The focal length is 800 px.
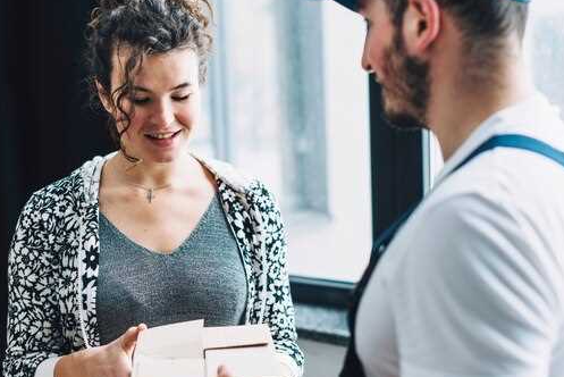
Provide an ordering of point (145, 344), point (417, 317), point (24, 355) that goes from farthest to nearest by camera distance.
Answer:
point (24, 355), point (145, 344), point (417, 317)

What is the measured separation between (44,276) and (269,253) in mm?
412

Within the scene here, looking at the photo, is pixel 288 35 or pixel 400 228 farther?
pixel 288 35

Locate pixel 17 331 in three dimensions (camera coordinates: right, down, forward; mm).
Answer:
(-472, 254, 1440)

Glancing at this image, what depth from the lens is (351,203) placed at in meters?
2.66

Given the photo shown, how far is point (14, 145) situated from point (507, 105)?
166cm

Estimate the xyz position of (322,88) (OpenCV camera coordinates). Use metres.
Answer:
(0.14, -0.36, 2.83)

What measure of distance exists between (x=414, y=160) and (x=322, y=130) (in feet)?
2.80

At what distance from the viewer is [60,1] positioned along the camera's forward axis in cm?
213

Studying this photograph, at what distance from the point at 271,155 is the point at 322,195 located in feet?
1.07

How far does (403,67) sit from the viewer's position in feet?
2.92

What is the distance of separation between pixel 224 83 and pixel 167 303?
169 cm

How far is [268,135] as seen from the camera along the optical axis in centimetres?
308

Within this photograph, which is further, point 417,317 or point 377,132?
point 377,132

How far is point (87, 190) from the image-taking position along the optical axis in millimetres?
1499

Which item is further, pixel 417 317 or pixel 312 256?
pixel 312 256

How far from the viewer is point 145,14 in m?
1.46

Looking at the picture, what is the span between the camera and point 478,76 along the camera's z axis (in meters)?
0.85

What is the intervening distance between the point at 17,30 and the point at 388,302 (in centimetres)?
172

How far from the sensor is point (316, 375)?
2.07m

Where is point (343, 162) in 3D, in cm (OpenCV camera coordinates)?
(21, -9, 271)

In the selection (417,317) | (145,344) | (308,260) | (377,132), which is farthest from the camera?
(308,260)

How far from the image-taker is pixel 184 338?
115 centimetres
